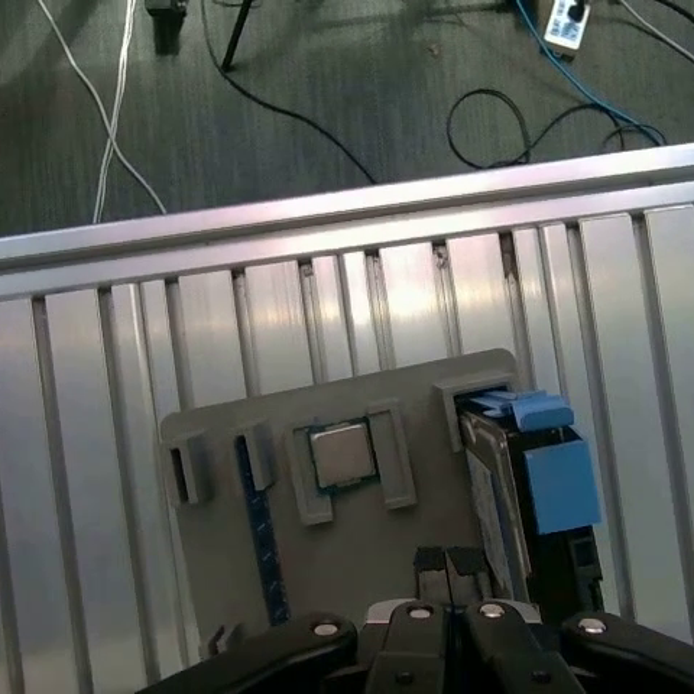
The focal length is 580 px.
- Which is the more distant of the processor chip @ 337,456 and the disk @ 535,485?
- The processor chip.
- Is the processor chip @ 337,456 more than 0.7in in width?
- Yes.
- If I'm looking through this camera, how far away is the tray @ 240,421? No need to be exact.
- About 13in.
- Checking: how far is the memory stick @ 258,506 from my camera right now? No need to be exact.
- About 12in.
